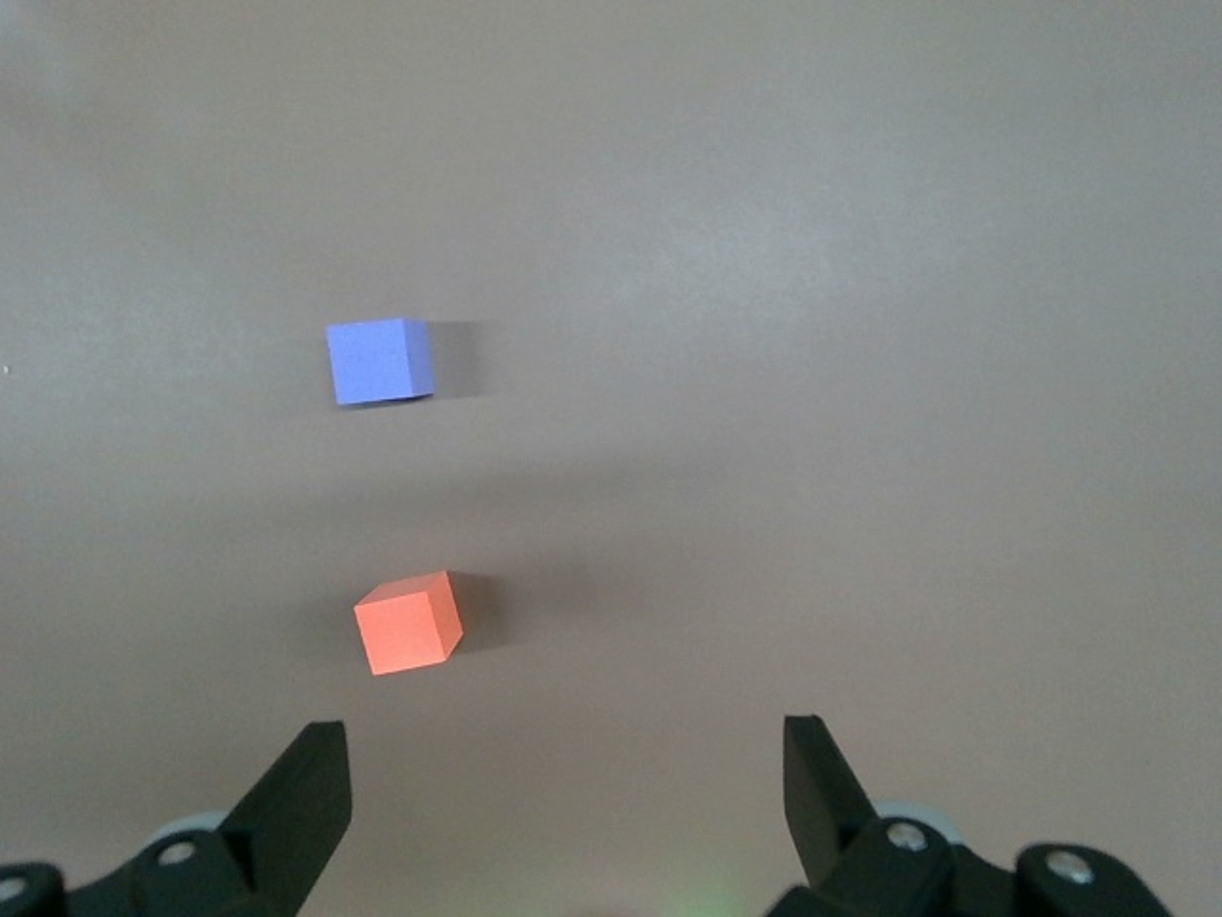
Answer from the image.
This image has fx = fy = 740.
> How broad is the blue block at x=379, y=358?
7.2 centimeters
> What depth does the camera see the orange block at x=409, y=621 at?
58.6 centimeters
